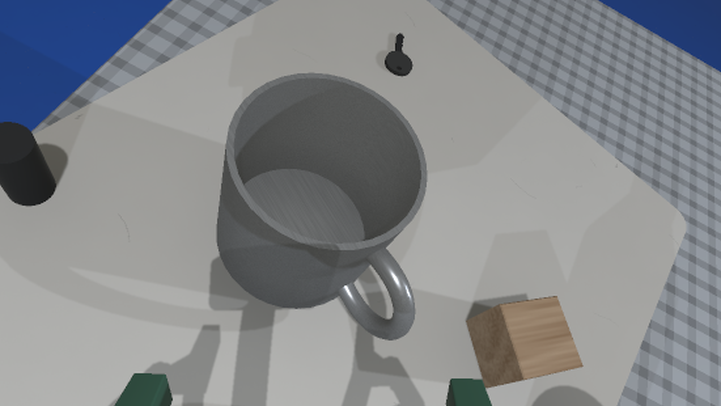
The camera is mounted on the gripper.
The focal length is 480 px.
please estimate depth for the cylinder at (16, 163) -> 8.5 inches.
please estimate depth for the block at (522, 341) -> 10.0 inches.
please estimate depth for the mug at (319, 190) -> 11.8 inches.
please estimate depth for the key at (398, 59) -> 14.7 inches.
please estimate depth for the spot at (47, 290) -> 9.3 inches.
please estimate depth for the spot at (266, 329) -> 10.1 inches.
